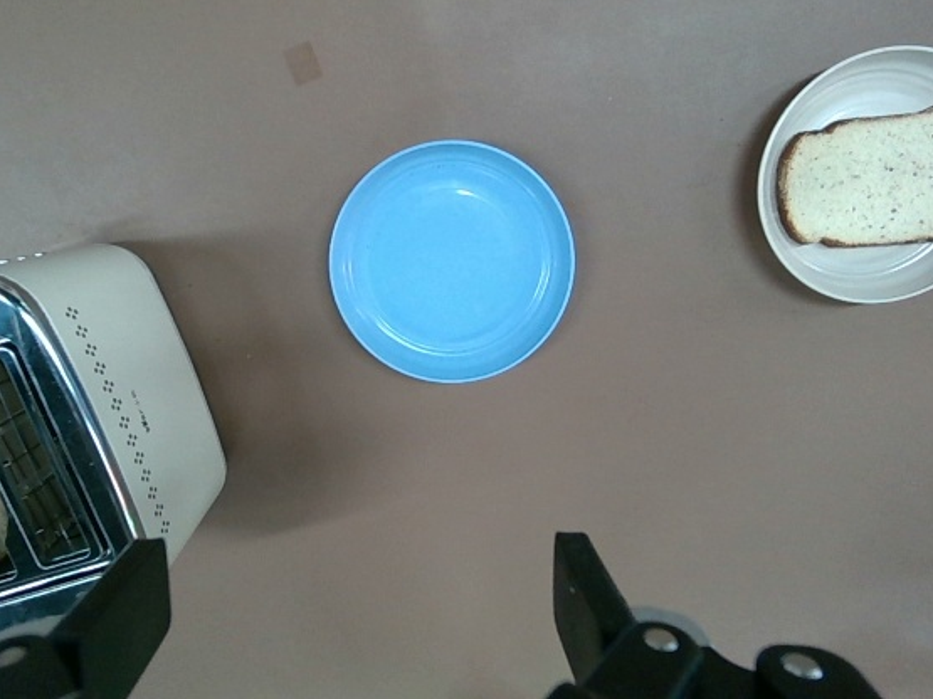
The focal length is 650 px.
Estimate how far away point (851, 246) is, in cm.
52.2
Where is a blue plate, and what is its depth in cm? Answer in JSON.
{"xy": [453, 244], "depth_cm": 54.1}
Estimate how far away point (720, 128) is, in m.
0.52
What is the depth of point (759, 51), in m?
0.51
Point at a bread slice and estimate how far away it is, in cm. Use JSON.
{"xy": [859, 178], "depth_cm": 51.0}
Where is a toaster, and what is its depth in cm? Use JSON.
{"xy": [52, 355], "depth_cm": 38.9}
